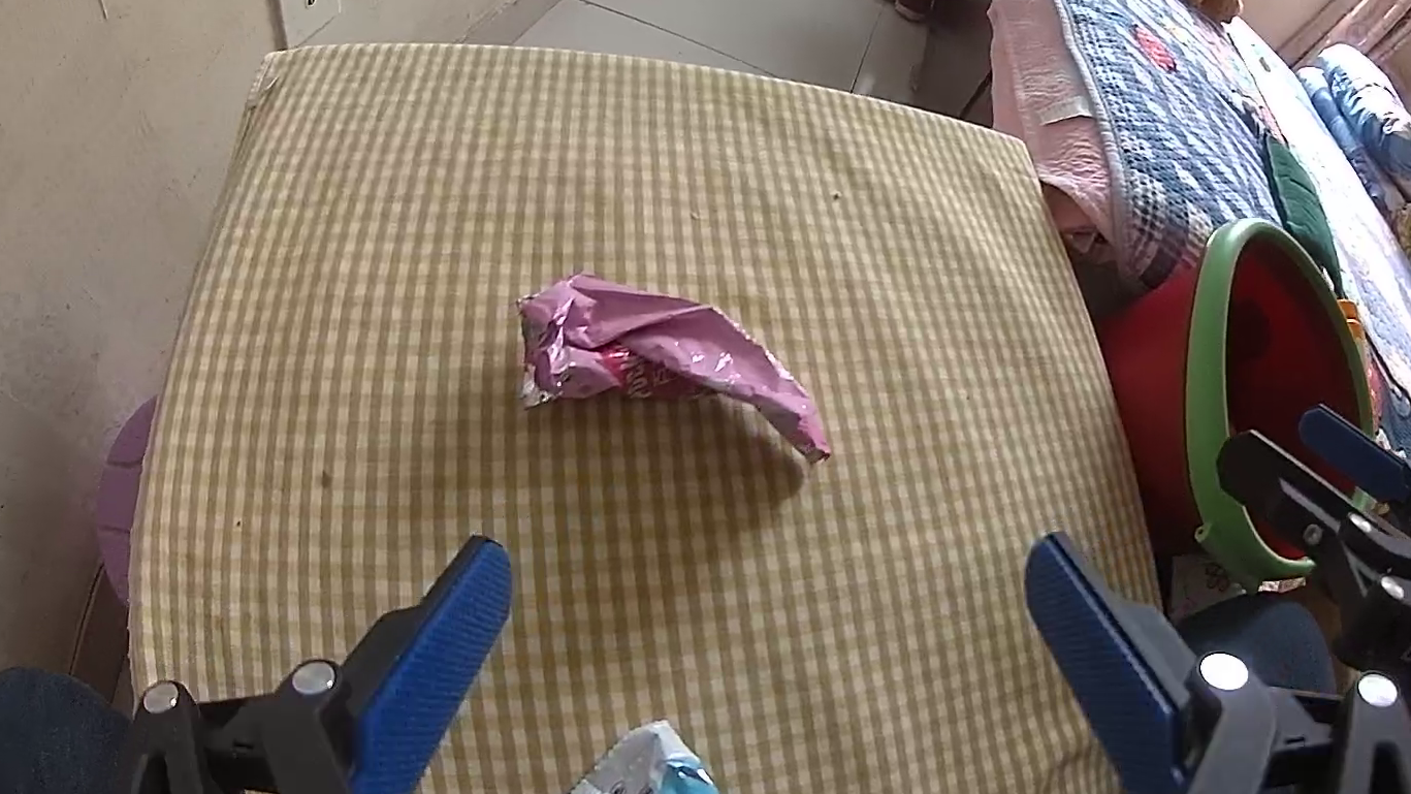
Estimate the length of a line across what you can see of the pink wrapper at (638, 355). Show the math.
Actual size ≈ 11.3 cm
Opposite edges: (523, 333), (802, 387)
Size in pixels = √((802 - 523)² + (387 - 333)²) = 284 px
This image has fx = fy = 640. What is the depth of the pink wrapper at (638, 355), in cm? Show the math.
Distance from the camera = focal length · actual size / size in pixels = 640 · 11.3 / 284 = 25.5 cm
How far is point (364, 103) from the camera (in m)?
0.293
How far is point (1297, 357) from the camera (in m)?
0.401
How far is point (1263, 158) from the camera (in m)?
0.730
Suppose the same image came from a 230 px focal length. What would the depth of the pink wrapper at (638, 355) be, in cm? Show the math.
Distance from the camera = focal length · actual size / size in pixels = 230 · 11.3 / 284 = 9.2 cm
